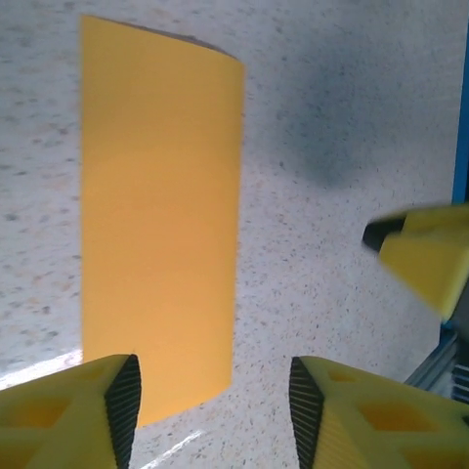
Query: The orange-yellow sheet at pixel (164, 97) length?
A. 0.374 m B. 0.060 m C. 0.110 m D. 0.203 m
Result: D
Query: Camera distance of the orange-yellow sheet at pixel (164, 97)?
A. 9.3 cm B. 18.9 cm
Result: B
